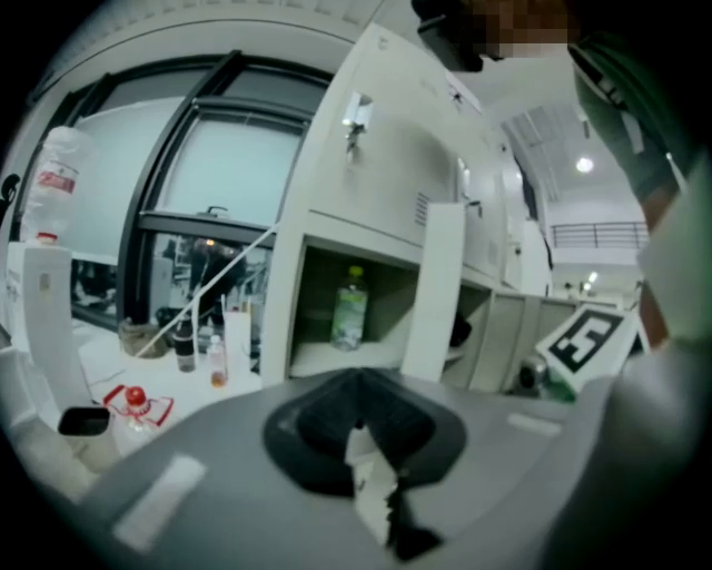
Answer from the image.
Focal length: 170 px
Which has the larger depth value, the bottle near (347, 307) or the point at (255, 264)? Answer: The point at (255, 264).
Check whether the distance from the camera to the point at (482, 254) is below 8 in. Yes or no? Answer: No.
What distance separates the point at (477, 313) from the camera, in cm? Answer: Approx. 46.9 cm.
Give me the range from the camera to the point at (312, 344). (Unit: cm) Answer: Approx. 35.0 cm.
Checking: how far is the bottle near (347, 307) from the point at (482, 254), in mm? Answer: Approx. 358 mm.
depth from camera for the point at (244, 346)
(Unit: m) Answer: Approx. 0.653 m.
